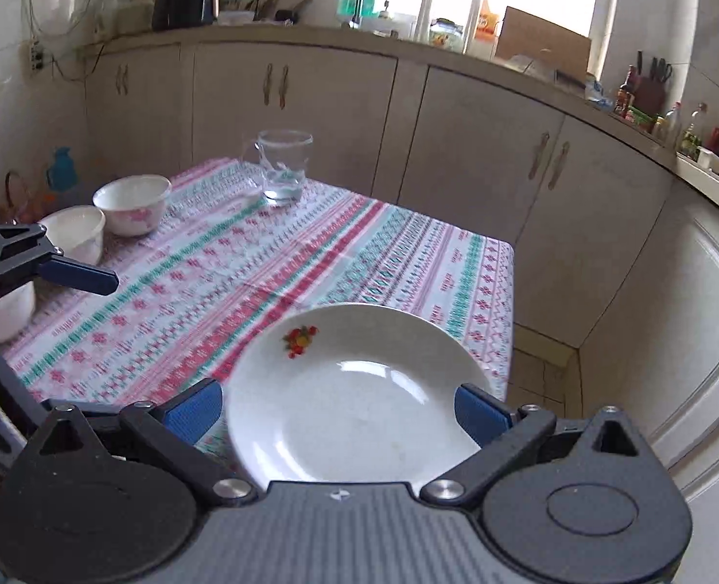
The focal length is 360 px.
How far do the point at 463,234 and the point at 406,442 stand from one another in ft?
1.230

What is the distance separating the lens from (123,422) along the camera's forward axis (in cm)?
7.5

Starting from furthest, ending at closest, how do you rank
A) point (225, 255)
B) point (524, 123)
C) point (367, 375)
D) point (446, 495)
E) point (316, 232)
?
point (524, 123)
point (316, 232)
point (225, 255)
point (367, 375)
point (446, 495)

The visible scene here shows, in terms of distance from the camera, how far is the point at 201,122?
1.155 m

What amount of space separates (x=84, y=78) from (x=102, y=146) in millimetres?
408

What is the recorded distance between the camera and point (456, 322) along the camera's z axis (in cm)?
37.0

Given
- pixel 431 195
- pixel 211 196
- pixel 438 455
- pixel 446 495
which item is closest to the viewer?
pixel 446 495

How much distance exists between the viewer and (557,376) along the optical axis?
43.56 inches

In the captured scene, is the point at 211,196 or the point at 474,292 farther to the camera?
the point at 211,196

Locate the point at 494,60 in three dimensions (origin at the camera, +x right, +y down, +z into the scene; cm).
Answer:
(50.1, -83.7, 105.1)

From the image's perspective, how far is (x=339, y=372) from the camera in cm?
27.9

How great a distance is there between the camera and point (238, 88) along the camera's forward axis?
1.030 metres

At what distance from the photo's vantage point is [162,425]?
0.258 feet

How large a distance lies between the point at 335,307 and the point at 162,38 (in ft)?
4.554

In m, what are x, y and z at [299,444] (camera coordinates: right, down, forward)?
(-0.040, 0.103, 0.227)

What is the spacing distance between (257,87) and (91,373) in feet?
3.518

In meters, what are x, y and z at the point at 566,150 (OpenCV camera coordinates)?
(0.553, -0.377, 0.795)

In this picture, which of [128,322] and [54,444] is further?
[128,322]

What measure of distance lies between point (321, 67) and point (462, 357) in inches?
38.52

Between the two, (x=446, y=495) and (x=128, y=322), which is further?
(x=128, y=322)

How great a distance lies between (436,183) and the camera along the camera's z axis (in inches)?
39.36

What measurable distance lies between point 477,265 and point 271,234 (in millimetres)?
274

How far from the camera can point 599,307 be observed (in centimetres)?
97.9
